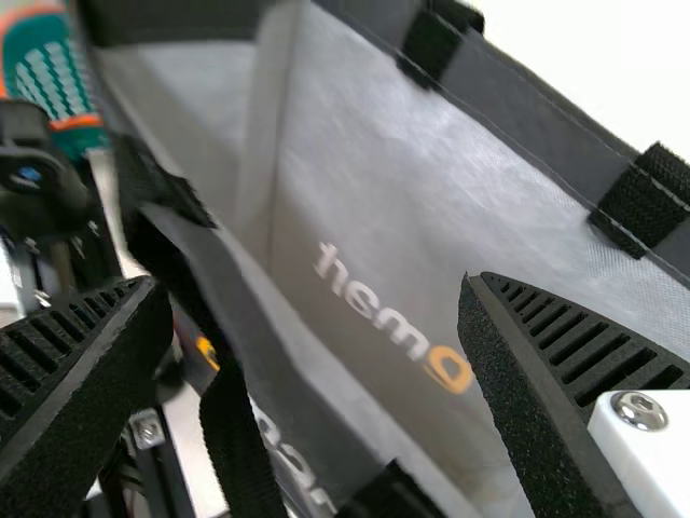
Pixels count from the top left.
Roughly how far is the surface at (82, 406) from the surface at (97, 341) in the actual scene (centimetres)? 1.4cm.
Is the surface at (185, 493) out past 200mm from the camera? Yep.
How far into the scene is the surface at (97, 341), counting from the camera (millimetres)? 83mm.
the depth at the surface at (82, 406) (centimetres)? 7.3cm.
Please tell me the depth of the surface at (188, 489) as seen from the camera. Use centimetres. 40.1cm.
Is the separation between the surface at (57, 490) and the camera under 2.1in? Nope.
